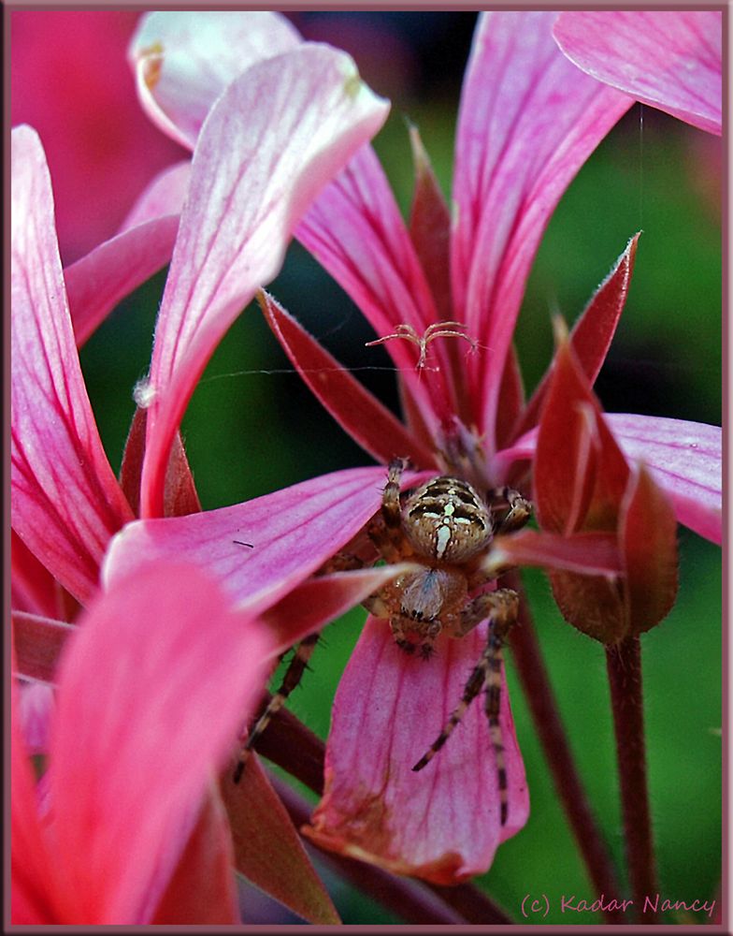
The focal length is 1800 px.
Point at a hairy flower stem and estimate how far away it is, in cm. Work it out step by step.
Position in the image: (561, 754)
Endpoints: (505, 577), (614, 920)
Apparent size = √((614 − 505)² + (920 − 577)²) = 360 px
Actual size ≈ 2.3 cm
Depth = focal length × actual size / apparent size = 1800 × 2.3 / 360 = 11.5 cm
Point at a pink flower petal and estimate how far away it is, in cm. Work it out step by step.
Position in the image: (51, 400)
Endpoints: (18, 130), (78, 598)
Apparent size = √((78 − 18)² + (598 − 130)²) = 472 px
Actual size ≈ 2.6 cm
Depth = focal length × actual size / apparent size = 1800 × 2.6 / 472 = 9.9 cm
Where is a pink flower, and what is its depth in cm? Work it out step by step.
Position in the image: (438, 406)
Endpoints: (392, 865), (483, 20)
Apparent size = √((483 − 392)² + (865 − 20)²) = 850 px
Actual size ≈ 4.9 cm
Depth = focal length × actual size / apparent size = 1800 × 4.9 / 850 = 10.4 cm
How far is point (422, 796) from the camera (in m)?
0.090
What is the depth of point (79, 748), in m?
0.077
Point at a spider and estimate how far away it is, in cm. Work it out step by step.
Position in the image: (434, 591)
Endpoints: (414, 767), (465, 481)
Apparent size = √((465 − 414)² + (767 − 481)²) = 291 px
Actual size ≈ 1.6 cm
Depth = focal length × actual size / apparent size = 1800 × 1.6 / 291 = 9.9 cm
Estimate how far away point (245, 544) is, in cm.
9.2
